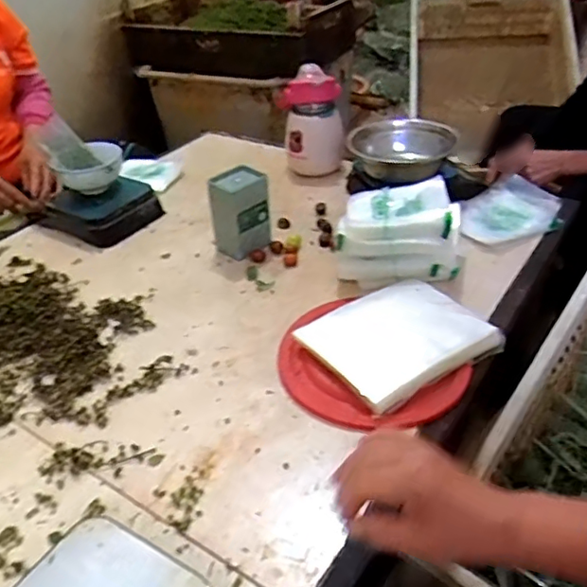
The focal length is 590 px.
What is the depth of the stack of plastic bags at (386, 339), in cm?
70.3
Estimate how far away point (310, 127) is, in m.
1.080
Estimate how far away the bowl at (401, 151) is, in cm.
101.5
